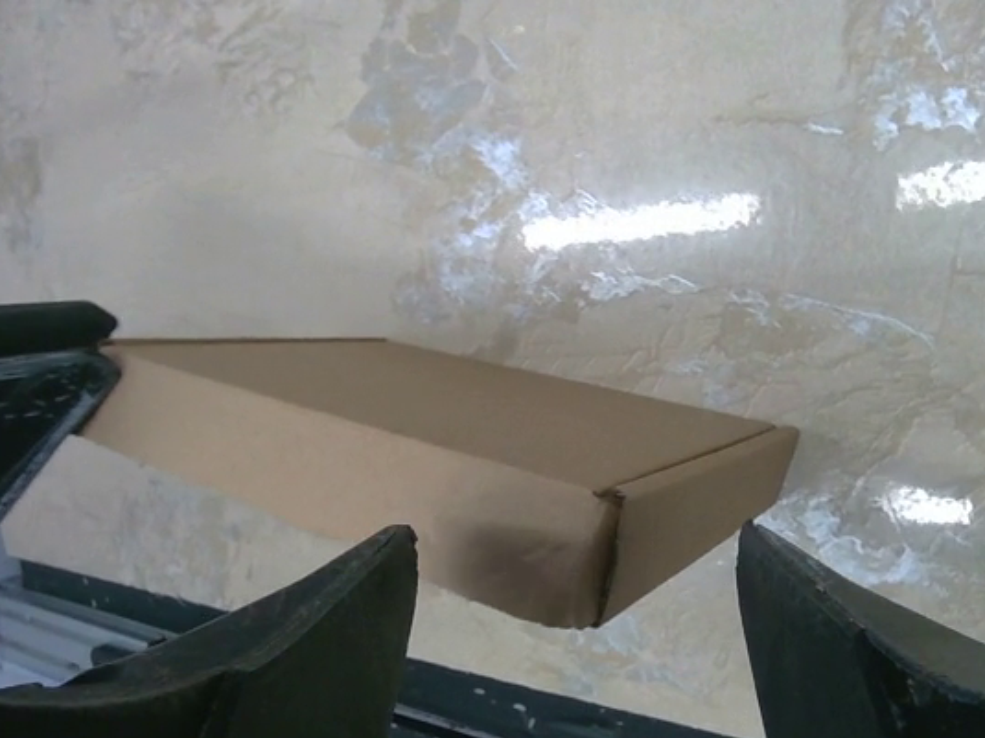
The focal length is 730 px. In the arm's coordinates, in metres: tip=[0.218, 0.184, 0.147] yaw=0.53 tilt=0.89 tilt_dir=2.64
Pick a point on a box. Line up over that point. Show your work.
Box: at (555, 495)
Spot straight below the gripper: (577, 538)
Error right in the image ≈ -0.007 m
Error up in the image ≈ 0.009 m
Image right, in the arm's axes = (cos(yaw), sin(yaw)) = (cos(0.53), sin(0.53)) = (0.863, 0.506)
Image up, in the arm's axes = (-sin(yaw), cos(yaw)) = (-0.506, 0.863)
Move = error right · image right + error up · image up = -0.007 · (0.863, 0.506) + 0.009 · (-0.506, 0.863) = (-0.011, 0.004) m
New position = tip + move = (0.218, 0.184) + (-0.011, 0.004) = (0.207, 0.188) m
Length of the move = √((-0.011)² + 0.004²) = 0.012 m
Lined up already (within 0.02 m)? 0.012 < 0.02, so yes
